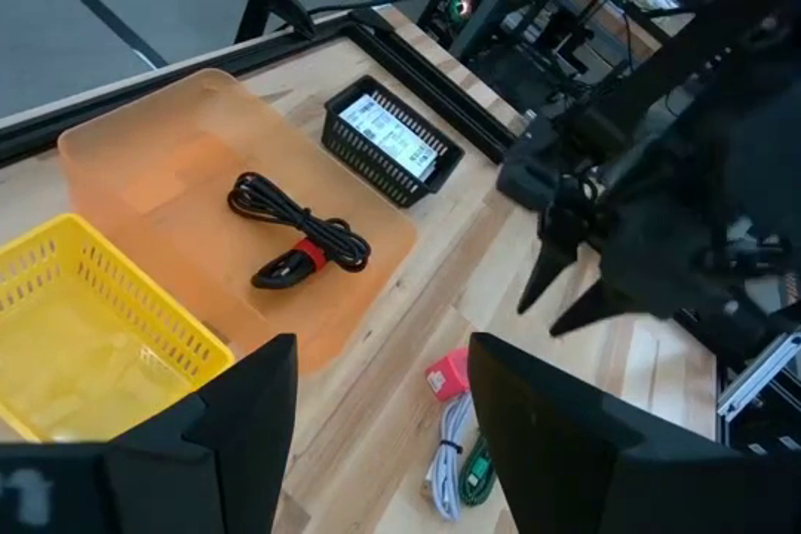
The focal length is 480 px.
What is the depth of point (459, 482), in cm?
39.9
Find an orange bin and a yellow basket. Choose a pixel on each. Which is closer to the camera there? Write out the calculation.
Orange bin: at (187, 193), depth ~ 44.1 cm
Yellow basket: at (54, 334), depth ~ 32.5 cm
Compare the depths: 32.5 < 44.1
Closer to the camera: yellow basket
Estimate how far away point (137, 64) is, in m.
1.667
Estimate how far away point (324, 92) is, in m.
0.620
